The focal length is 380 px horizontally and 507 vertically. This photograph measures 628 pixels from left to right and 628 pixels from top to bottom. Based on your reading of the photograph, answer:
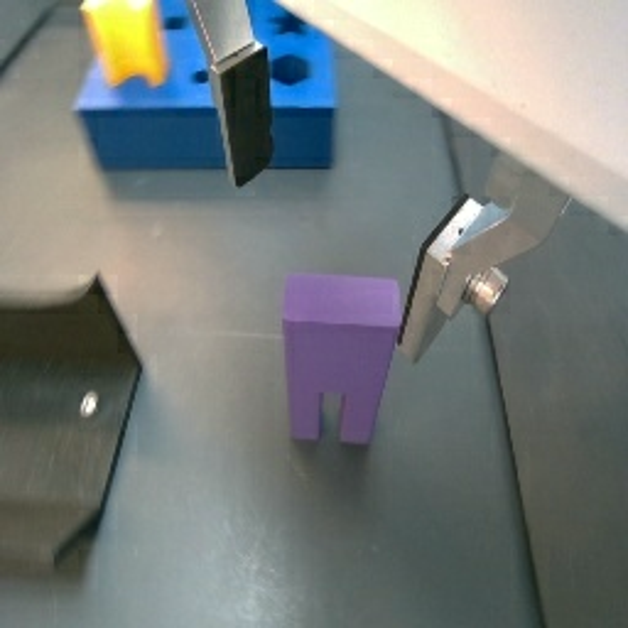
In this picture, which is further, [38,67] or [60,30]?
[60,30]

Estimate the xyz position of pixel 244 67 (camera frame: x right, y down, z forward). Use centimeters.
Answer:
(-2.2, -6.4, 13.3)

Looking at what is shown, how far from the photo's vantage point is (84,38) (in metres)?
0.49

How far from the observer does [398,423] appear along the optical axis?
0.834 feet

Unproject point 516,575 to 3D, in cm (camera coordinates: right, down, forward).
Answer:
(11.8, 11.1, 21.4)

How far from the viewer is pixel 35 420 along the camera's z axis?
0.25 metres

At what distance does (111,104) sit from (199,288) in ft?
0.50

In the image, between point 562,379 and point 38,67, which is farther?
point 38,67

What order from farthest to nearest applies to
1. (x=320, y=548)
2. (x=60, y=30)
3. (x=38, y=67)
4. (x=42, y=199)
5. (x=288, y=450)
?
1. (x=60, y=30)
2. (x=38, y=67)
3. (x=42, y=199)
4. (x=288, y=450)
5. (x=320, y=548)

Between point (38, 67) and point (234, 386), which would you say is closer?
point (234, 386)

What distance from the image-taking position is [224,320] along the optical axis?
291 mm

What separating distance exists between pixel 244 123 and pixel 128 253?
0.714ft

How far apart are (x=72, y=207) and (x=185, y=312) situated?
0.15 m

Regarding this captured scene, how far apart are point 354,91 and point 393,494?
13.25 inches

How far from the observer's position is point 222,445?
24.7 centimetres

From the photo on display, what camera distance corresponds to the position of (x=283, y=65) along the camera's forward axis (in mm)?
374

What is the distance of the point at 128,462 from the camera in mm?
241

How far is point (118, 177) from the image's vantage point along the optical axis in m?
0.36

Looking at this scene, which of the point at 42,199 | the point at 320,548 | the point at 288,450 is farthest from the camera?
the point at 42,199

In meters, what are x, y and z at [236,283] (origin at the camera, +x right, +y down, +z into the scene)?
(-0.056, -0.018, 0.307)

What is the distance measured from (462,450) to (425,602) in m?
0.07

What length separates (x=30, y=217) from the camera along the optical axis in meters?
0.34

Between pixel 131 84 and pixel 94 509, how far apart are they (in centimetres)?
27.5
